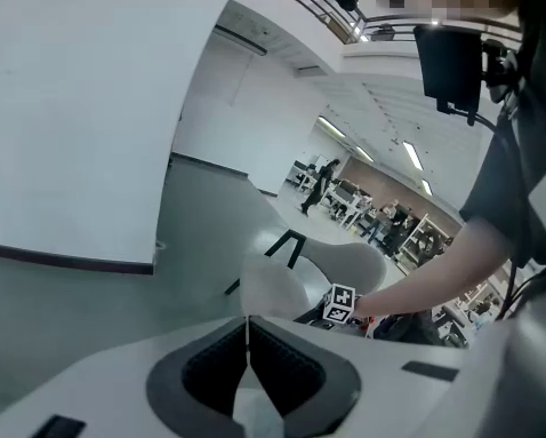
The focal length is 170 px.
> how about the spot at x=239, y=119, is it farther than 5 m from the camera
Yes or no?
no
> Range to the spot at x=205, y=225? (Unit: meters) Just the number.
1.60
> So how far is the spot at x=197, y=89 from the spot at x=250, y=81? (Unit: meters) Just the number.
0.90
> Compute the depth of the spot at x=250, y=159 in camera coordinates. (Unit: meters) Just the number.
3.38
